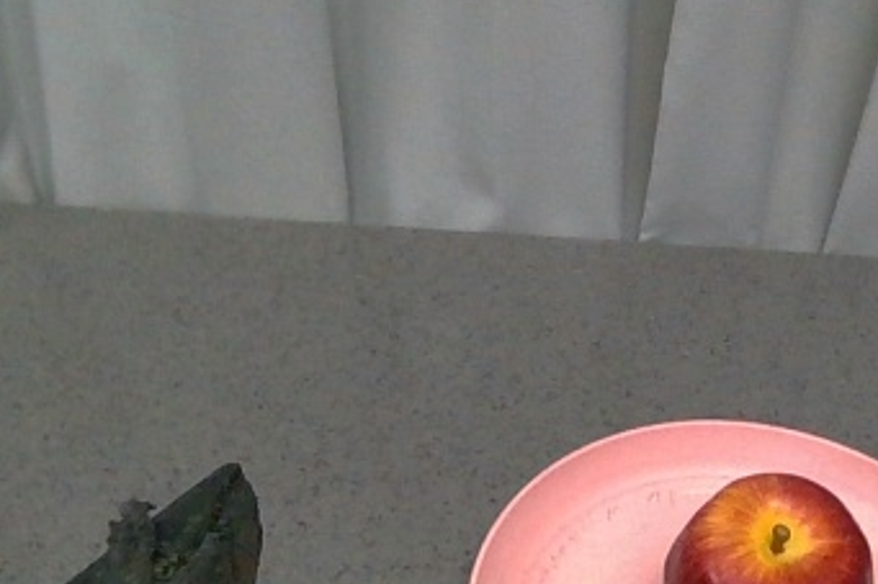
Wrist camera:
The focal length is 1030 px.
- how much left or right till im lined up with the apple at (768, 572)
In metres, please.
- right 0.058 metres
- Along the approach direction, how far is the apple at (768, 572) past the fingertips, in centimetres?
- 19.5 centimetres
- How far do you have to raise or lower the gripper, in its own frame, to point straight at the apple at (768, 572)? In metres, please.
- down 0.200 metres
